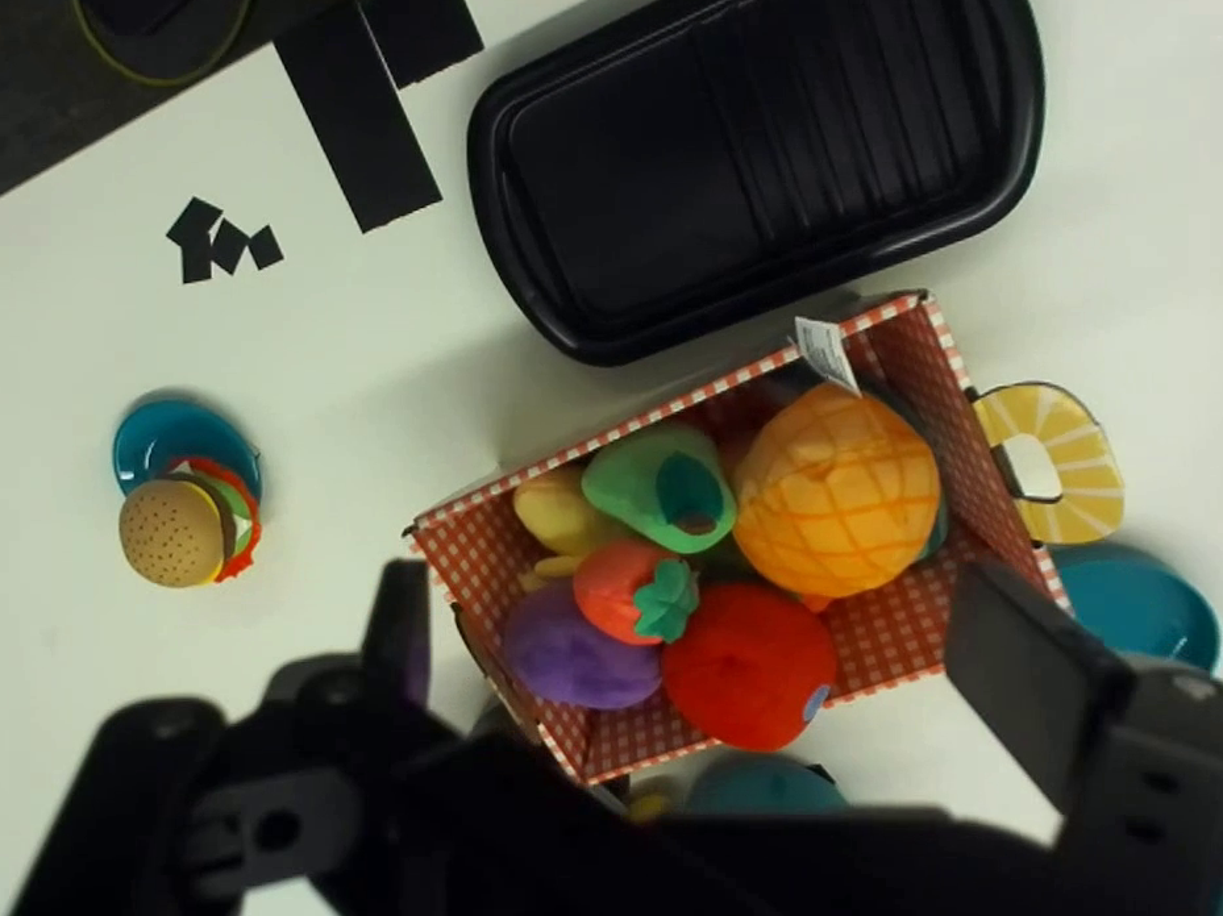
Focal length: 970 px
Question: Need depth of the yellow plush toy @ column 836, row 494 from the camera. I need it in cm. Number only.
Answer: 39.5

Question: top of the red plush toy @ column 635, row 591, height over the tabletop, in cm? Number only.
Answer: 13.9

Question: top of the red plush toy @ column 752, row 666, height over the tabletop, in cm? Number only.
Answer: 14.3

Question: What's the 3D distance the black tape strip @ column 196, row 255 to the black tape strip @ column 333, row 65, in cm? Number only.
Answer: 13.6

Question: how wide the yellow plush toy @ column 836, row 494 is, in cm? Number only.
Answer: 9.0

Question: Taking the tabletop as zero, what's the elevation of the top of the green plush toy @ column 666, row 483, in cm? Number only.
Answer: 14.3

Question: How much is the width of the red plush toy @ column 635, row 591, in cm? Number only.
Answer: 5.4

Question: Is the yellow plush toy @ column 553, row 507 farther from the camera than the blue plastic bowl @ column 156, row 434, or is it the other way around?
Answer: blue plastic bowl

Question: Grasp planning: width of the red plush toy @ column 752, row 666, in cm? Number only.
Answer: 7.3

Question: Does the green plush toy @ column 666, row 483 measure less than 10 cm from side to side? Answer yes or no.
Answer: Yes.

